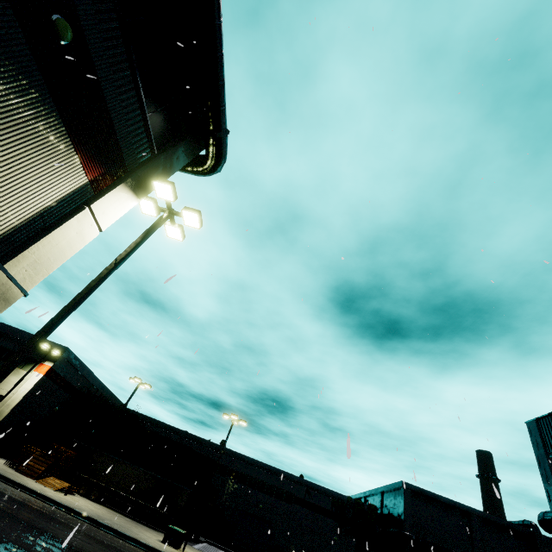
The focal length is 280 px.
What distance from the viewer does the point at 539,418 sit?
67.2 feet

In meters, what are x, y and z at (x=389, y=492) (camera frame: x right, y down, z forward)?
(20.29, 38.65, 49.38)

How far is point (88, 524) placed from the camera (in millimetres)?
17797

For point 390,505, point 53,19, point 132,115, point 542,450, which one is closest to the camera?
point 53,19

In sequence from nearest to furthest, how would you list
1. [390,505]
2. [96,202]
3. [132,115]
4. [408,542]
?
[96,202], [132,115], [408,542], [390,505]

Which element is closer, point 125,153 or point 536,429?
point 125,153

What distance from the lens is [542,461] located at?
1925cm

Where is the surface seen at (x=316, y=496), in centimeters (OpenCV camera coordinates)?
(635, 3418, 4281)

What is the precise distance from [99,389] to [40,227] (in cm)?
4264

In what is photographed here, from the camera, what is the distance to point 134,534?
1948 cm

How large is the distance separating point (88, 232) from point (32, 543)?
41.6ft

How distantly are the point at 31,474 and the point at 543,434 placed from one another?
42.5 metres

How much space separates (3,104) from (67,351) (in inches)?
1394

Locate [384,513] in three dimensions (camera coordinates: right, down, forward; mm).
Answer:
(19364, 42509, 49375)

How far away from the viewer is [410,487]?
44.1 m

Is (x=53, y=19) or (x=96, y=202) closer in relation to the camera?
(x=53, y=19)

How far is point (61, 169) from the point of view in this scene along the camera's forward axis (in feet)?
22.2

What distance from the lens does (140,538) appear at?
1880 cm

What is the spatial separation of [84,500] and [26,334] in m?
20.2

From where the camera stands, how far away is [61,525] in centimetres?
1493

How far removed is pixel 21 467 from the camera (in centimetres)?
2381

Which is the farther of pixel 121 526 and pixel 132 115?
pixel 121 526

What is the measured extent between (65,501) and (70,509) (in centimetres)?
216
